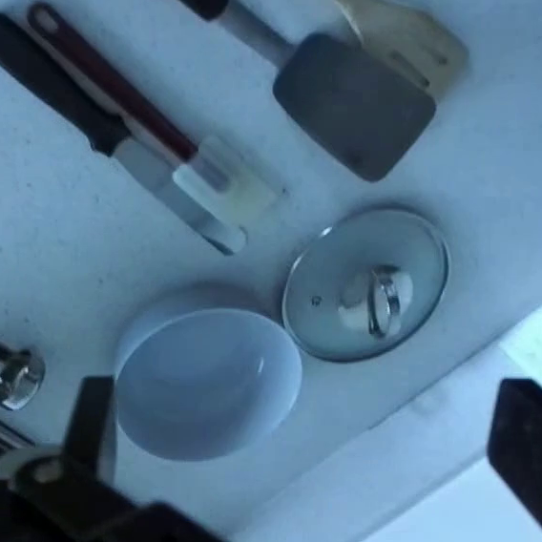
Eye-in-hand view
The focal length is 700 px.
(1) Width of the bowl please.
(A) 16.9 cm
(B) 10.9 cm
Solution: A
